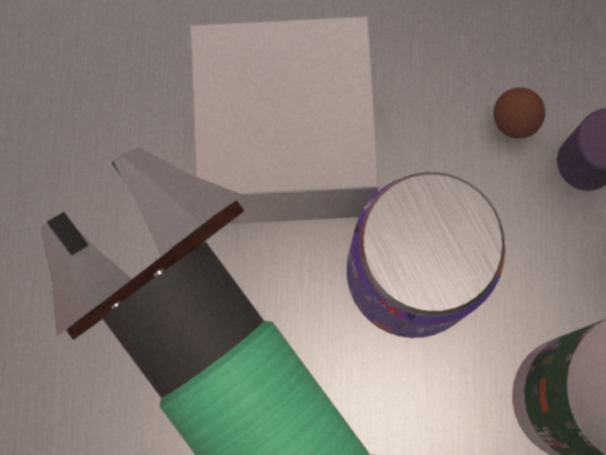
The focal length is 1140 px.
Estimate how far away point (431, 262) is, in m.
0.601
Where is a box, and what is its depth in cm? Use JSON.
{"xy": [286, 116], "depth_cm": 64.4}
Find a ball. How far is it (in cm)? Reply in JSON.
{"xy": [519, 113], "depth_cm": 70.3}
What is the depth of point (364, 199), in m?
0.668
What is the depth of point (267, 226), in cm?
72.3
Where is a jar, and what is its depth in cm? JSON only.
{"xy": [424, 254], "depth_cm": 60.2}
